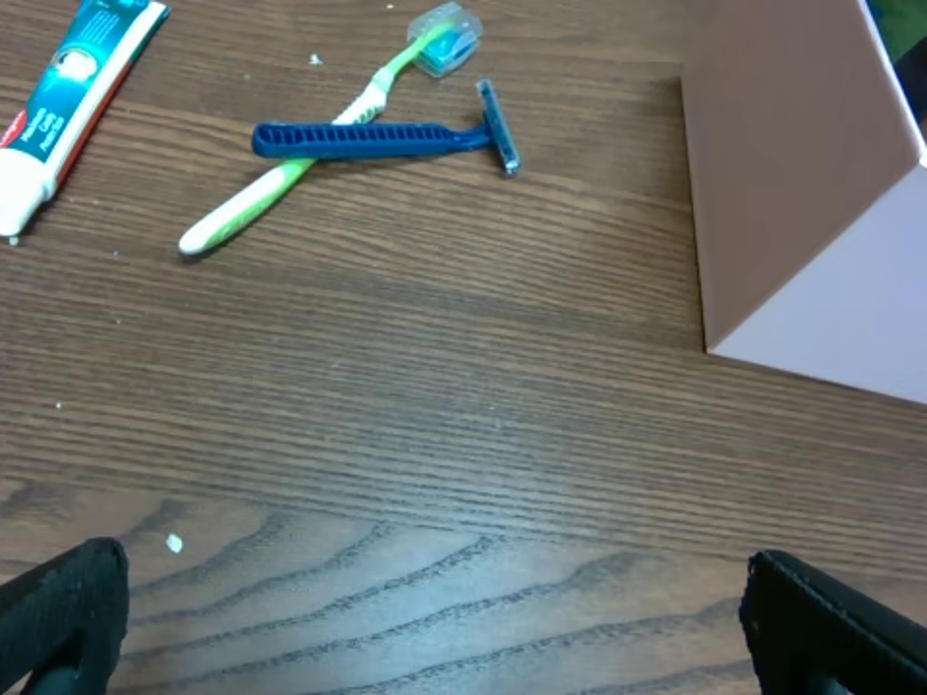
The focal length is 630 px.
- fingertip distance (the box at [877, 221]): 16.5 cm
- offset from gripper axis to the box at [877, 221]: right 12.4 cm / up 2.7 cm
